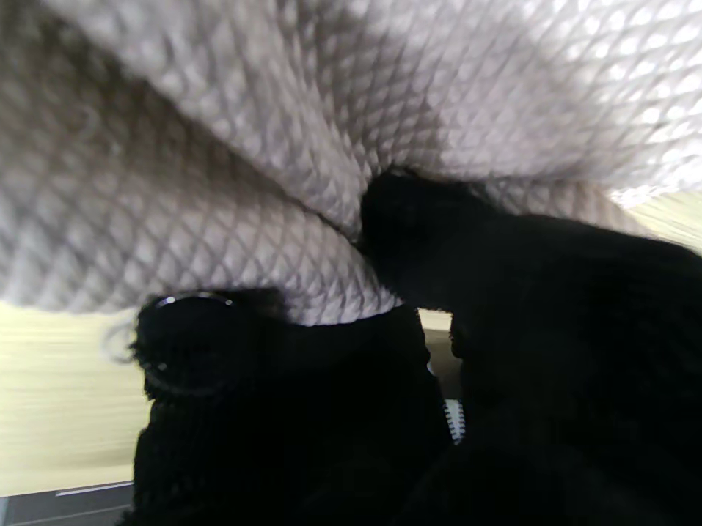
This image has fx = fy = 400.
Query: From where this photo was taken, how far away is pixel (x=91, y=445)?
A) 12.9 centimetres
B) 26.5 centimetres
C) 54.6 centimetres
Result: B
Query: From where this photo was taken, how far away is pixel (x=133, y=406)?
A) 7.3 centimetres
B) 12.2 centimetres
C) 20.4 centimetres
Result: C
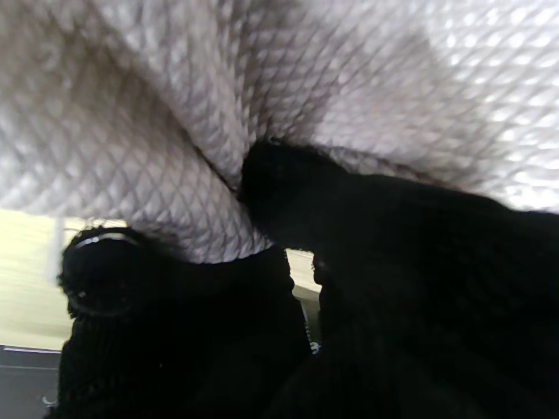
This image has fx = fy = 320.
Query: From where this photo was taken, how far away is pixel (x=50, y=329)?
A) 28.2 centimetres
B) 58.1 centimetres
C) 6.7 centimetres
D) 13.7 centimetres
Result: A
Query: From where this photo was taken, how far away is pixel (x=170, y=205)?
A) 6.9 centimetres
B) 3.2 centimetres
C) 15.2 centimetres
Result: A
